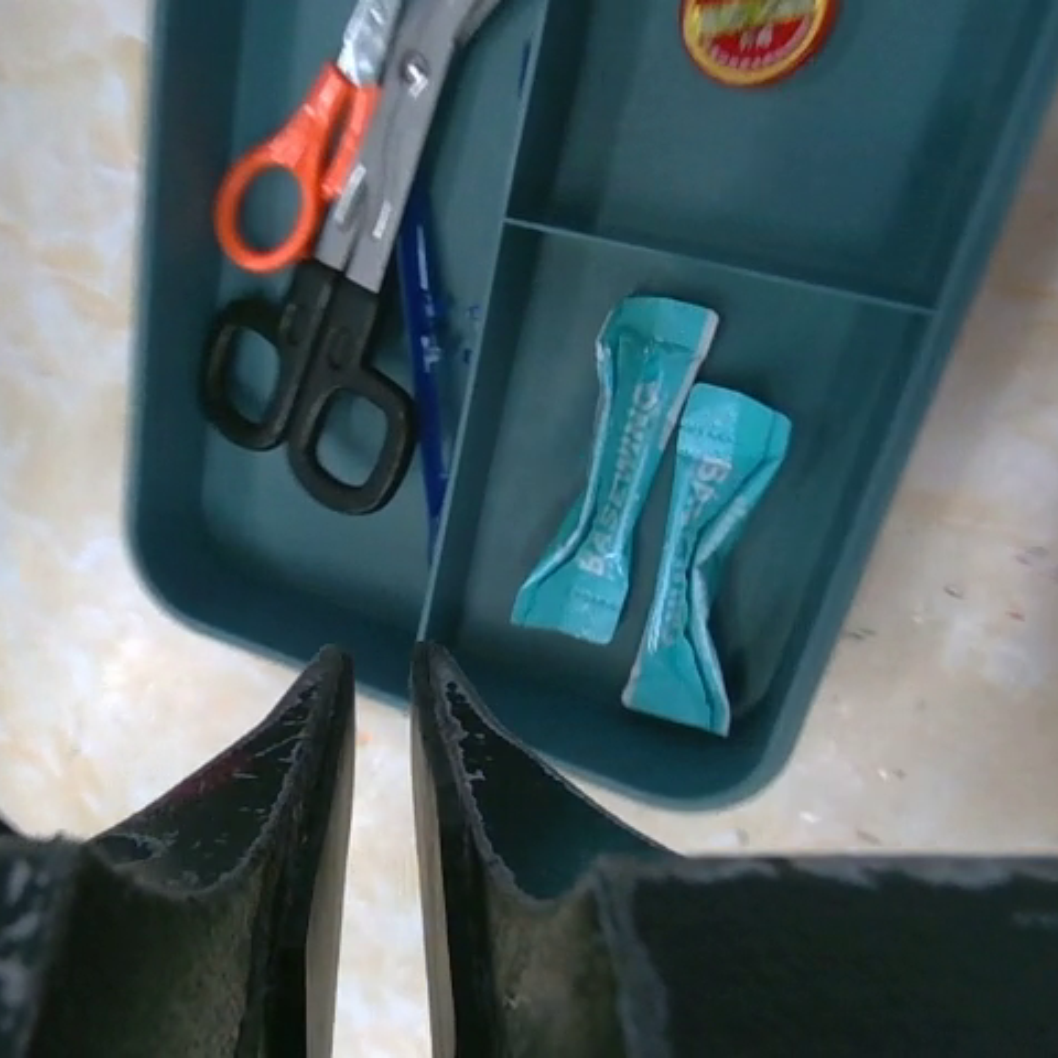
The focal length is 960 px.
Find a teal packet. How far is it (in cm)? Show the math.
Location: (657, 329)
Edges: (557, 630), (669, 298)
Size in the image = sqrt((669 - 557)**2 + (630 - 298)**2) = 350 px
Real size ~ 7.4 cm
Depth = focal length * real size / size in the image = 960 * 7.4 / 350 = 20.3 cm
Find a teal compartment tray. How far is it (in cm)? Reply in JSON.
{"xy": [794, 203], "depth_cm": 17.6}
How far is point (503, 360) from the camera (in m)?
0.200
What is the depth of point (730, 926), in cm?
3.2
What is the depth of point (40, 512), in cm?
27.7
